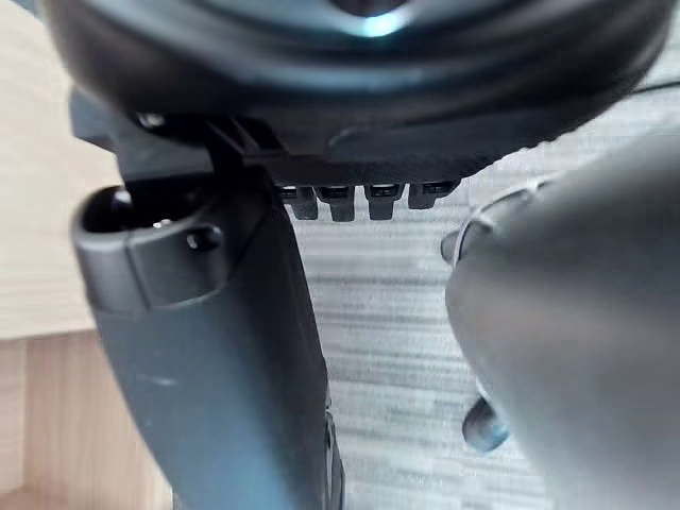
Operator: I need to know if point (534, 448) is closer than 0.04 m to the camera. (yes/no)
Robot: no
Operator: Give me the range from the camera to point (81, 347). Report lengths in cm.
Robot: 67.9 cm
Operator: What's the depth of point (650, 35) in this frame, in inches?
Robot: 1.9 in
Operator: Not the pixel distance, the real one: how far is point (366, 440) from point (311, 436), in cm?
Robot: 61.8 cm
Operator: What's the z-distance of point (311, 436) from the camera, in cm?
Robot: 7.4 cm
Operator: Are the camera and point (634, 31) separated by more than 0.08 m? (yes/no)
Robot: no
